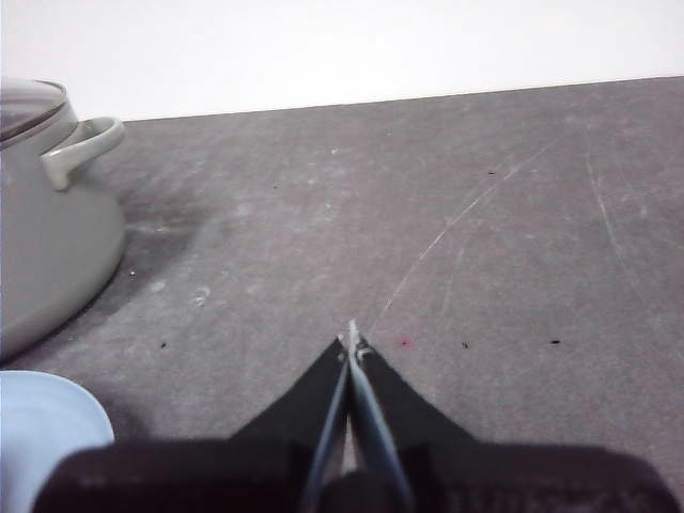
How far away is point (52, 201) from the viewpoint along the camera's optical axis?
0.995 feet

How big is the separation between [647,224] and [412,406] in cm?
36.6

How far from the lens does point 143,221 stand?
46.9cm

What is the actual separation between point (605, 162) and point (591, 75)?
0.271 m

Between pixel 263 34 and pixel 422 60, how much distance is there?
0.740 ft

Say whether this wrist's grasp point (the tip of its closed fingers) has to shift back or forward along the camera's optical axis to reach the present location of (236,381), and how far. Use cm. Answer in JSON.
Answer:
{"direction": "forward", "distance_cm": 15.3}

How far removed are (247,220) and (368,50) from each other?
363 millimetres

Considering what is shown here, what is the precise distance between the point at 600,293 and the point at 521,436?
13.0 cm

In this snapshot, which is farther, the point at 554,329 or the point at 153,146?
the point at 153,146

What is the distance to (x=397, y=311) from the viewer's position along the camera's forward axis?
0.323m

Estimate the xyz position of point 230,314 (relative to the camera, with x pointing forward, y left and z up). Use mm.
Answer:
(339, 85, -42)

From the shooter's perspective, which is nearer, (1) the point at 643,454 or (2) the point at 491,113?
(1) the point at 643,454

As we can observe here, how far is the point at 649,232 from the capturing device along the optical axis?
369 millimetres

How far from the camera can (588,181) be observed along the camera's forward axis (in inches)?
17.63

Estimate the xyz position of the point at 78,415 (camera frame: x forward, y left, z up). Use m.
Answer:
(0.257, 0.145, -0.085)

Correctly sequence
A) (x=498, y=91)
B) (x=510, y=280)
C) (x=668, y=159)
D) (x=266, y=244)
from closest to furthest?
(x=510, y=280), (x=266, y=244), (x=668, y=159), (x=498, y=91)

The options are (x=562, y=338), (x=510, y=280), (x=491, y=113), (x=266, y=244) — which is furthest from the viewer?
(x=491, y=113)

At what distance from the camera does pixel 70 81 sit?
73.1cm

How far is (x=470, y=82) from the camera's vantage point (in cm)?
69.3

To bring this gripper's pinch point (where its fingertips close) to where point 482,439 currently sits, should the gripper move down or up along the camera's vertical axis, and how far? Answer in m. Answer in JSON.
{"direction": "down", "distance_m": 0.065}

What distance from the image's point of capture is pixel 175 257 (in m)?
0.410

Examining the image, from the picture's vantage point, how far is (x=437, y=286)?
34.0 cm

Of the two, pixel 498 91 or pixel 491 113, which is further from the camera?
pixel 498 91

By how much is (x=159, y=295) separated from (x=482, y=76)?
54.3 cm

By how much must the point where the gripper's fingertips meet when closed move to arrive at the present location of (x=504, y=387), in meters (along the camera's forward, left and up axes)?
(0.128, -0.084, -0.046)

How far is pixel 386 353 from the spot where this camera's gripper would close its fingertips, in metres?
0.164

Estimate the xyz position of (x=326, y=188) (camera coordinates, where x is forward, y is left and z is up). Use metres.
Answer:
(0.493, 0.025, 0.068)
